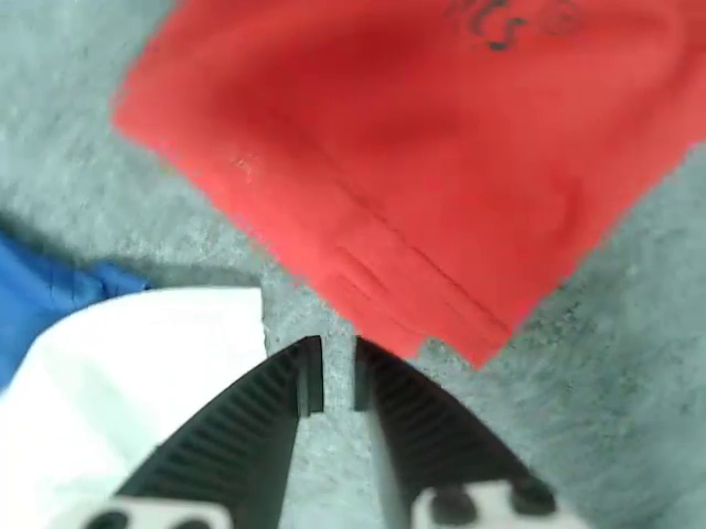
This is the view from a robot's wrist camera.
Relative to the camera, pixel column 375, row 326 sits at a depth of 0.186 metres.
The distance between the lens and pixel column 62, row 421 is 0.165 metres.
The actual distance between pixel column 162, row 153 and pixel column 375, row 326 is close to 0.096 metres.
